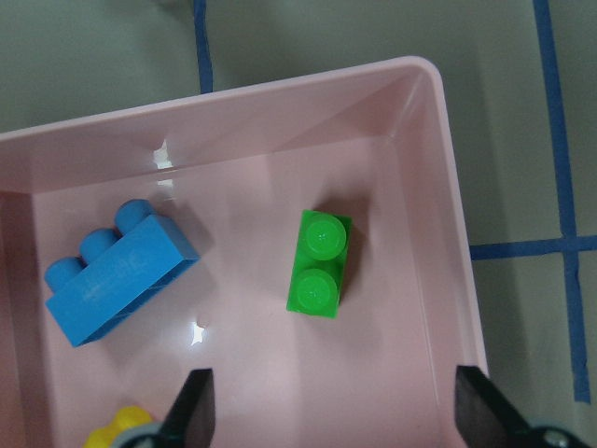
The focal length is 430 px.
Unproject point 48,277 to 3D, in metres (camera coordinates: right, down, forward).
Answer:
(-0.173, 0.037, 0.297)

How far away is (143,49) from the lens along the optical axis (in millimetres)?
324

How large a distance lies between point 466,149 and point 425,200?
75 mm

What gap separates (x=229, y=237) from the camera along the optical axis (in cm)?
31.2

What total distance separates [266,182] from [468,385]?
0.21 meters

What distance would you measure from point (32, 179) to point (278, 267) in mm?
177

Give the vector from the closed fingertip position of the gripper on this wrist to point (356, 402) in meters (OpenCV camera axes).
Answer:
(0.027, 0.065, 0.139)

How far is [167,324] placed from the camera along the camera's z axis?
12.40 inches

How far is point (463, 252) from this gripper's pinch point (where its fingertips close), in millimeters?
86

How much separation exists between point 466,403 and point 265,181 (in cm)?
20.9

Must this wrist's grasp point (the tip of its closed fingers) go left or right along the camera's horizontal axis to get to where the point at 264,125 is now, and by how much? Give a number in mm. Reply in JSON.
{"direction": "left", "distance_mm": 33}

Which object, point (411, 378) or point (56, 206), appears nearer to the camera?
point (411, 378)

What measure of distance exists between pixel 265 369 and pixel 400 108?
0.20 metres

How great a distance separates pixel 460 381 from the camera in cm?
14.3

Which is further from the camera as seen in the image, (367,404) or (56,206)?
(56,206)

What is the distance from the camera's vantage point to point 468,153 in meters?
0.30

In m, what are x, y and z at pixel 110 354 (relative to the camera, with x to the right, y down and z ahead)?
(-0.140, 0.096, 0.319)

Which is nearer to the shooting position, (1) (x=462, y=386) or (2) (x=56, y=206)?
(1) (x=462, y=386)

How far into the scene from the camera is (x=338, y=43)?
31.0cm

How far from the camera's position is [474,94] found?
299 millimetres

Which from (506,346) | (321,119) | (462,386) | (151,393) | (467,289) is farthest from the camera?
(151,393)

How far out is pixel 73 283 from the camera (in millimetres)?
287

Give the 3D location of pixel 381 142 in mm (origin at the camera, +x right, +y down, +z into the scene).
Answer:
(56, -57, 302)

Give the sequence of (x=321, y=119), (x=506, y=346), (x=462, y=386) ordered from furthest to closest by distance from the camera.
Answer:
(x=506, y=346), (x=321, y=119), (x=462, y=386)

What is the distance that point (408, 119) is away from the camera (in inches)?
10.31

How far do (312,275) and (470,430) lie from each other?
12.6cm

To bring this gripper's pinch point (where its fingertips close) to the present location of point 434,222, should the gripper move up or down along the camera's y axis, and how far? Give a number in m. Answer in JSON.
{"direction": "up", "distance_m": 0.058}
